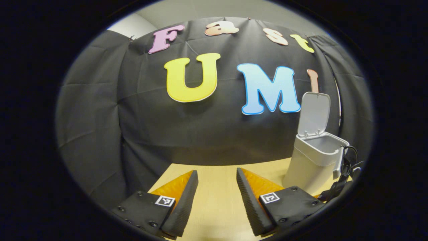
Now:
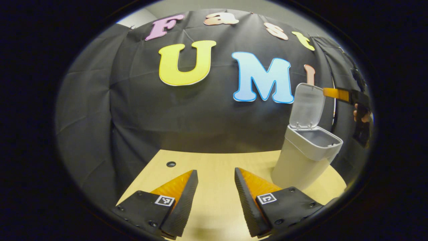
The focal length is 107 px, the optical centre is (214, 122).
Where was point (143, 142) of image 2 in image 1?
[155, 156]
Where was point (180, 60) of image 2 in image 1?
[186, 75]
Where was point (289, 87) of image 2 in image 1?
[295, 95]
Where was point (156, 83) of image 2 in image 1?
[164, 98]
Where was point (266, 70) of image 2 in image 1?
[272, 80]
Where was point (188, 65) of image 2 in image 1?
[195, 80]
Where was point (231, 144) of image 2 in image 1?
[242, 155]
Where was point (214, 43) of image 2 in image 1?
[218, 55]
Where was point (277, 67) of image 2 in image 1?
[281, 76]
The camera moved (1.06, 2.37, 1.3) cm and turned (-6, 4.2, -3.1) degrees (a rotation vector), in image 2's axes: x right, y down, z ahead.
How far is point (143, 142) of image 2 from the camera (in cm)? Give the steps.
Match in image 1: (155, 156)
Lens distortion: too large to triangulate
Depth by eye ≈ 60.0 cm
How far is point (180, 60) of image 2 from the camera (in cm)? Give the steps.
Match in image 1: (186, 75)
Lens distortion: too large to triangulate
Depth by eye ≈ 43.2 cm
